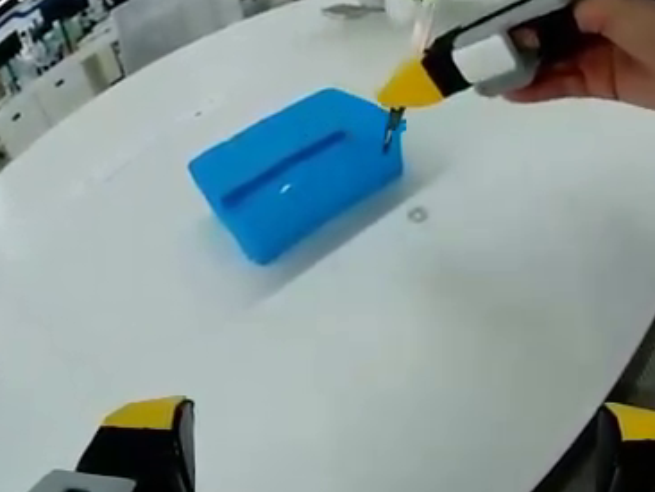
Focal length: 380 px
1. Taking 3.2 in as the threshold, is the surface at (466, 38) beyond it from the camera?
yes
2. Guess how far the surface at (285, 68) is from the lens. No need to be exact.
Roughly 58 cm.
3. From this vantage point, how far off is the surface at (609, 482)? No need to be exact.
The camera is 6 cm from the surface at (609, 482).
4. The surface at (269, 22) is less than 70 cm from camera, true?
no
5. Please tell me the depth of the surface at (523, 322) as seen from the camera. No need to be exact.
About 21 cm from the camera.
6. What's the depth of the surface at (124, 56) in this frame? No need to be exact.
It's about 123 cm away.
